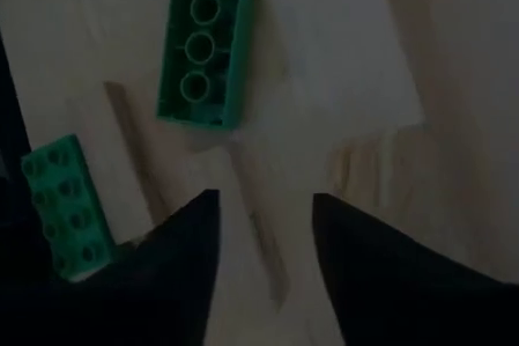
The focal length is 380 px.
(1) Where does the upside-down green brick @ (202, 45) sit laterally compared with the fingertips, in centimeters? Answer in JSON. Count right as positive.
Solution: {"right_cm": -2.4}
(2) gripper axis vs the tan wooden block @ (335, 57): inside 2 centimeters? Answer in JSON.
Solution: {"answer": false}
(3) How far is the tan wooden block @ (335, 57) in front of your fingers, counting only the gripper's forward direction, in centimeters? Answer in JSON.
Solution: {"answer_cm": 6.8}
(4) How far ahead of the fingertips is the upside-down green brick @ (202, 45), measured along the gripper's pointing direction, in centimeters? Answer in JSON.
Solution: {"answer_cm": 6.7}
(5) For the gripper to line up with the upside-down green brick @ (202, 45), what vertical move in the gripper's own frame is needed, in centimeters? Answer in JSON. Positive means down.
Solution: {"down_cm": -3.7}
